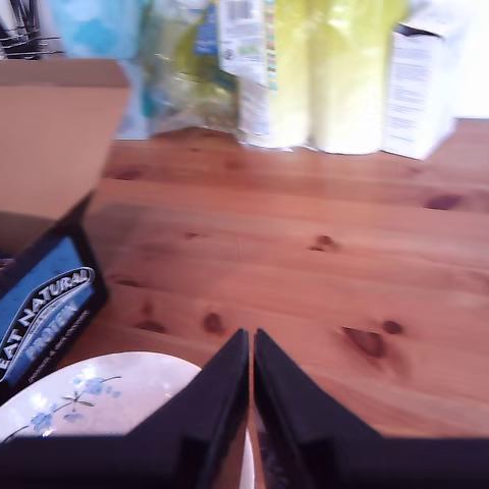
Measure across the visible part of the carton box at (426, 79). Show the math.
Real size ≈ 8.1 cm
Endpoints: (390, 75), (454, 83)
Size in pixels = sqrt((454 - 390)^2 + (83 - 75)^2) = 64 px
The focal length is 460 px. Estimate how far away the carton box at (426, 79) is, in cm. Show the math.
Distance = focal length * real size / size in pixels = 460 * 8.1 / 64 = 58.2 cm
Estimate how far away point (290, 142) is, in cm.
64.5
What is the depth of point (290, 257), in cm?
46.2
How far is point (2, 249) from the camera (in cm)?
46.1
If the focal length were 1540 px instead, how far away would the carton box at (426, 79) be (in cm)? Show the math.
Distance = focal length * real size / size in pixels = 1540 * 8.1 / 64 = 194.9 cm
